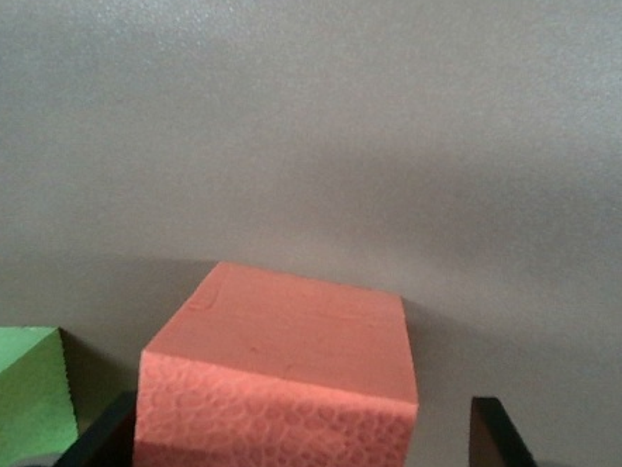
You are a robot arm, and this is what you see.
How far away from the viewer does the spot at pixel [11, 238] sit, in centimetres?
Estimated at 18.2 centimetres.
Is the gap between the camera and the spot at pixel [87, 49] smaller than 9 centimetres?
no
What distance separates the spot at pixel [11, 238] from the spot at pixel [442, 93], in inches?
They're about 5.7 inches apart.
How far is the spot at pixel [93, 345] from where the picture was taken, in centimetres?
About 19.1 centimetres.
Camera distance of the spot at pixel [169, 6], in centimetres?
The spot at pixel [169, 6] sits about 15.7 centimetres away.
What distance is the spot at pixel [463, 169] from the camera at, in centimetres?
16.1 centimetres.
